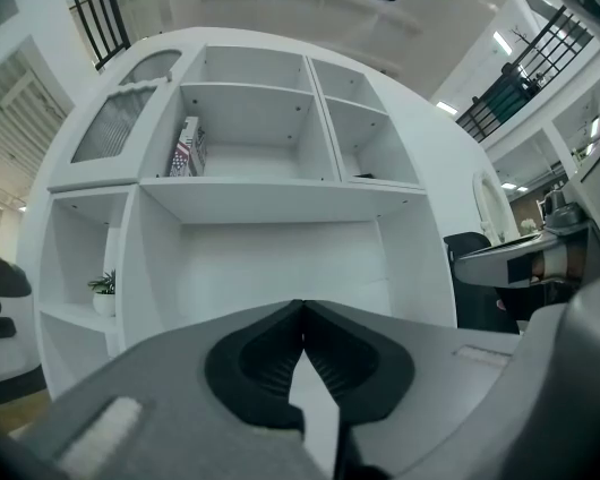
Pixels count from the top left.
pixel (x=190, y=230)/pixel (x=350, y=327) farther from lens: pixel (x=190, y=230)
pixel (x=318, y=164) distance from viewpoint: 41 cm
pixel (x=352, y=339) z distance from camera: 7 cm
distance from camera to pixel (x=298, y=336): 10 cm
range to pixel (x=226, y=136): 51 cm
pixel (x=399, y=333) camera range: 7 cm
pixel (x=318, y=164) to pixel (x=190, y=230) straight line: 45 cm
